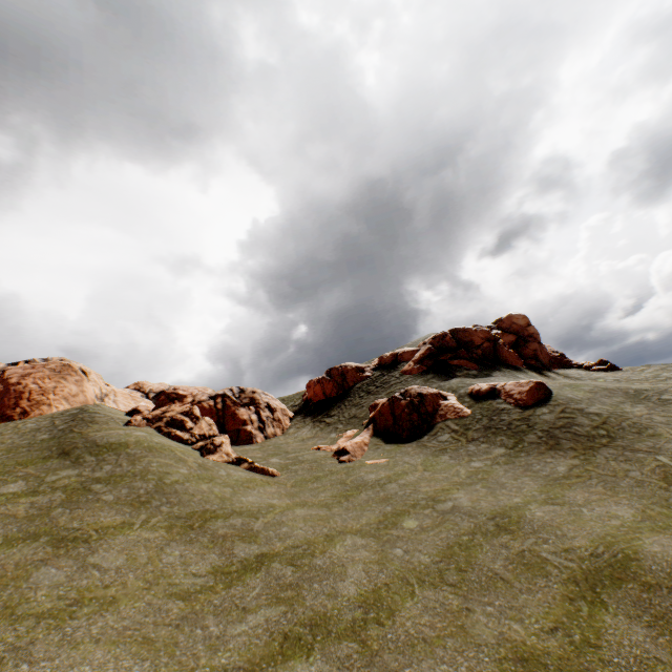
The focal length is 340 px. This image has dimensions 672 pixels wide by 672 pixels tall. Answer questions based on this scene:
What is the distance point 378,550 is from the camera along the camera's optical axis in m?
10.9

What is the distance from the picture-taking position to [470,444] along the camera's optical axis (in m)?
19.6

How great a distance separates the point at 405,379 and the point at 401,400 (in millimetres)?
6517

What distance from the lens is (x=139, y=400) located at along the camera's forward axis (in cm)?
5338

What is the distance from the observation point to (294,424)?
3300cm

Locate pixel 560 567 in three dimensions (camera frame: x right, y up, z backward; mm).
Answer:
(6031, -6228, -9039)

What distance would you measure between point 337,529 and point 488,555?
5.07 meters

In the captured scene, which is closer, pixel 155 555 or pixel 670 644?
pixel 670 644

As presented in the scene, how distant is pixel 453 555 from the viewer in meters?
10.2

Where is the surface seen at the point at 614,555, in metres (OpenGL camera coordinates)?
(7.41, -5.85, -8.93)

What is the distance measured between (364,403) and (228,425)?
12.3 m

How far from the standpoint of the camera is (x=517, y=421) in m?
19.9

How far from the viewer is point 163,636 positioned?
7.46 m

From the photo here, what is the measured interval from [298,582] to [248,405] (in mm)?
23128

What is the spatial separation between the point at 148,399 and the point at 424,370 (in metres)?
49.5

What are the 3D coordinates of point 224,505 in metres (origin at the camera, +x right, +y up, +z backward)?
(-4.56, -6.91, -13.69)

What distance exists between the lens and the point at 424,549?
10.7 metres

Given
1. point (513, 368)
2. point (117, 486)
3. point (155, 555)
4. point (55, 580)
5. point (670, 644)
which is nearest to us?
point (670, 644)

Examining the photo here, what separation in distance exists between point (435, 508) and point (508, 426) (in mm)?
9152

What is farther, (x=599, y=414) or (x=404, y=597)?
(x=599, y=414)

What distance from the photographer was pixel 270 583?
9414 mm

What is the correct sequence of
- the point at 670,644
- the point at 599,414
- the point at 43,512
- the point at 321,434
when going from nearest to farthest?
the point at 670,644, the point at 43,512, the point at 599,414, the point at 321,434

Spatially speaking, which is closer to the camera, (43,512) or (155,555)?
(155,555)
